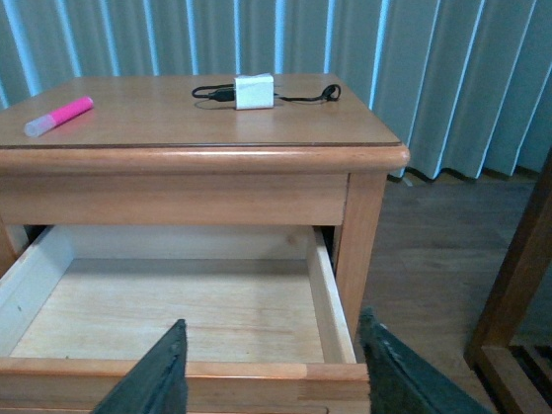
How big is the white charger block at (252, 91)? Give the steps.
Actual size ≈ 4.6 cm
Edge pixels: (235, 92), (273, 90)
Apparent size = √((273 − 235)² + (92 − 90)²) = 38 px
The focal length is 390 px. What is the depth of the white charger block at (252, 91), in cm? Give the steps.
Depth = focal length × actual size ÷ apparent size = 390 × 4.6 ÷ 38 = 47.2 cm
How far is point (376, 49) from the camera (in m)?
1.300
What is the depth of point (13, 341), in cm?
40.9
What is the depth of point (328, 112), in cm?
46.8
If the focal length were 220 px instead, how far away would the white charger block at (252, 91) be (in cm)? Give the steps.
Depth = focal length × actual size ÷ apparent size = 220 × 4.6 ÷ 38 = 26.6 cm
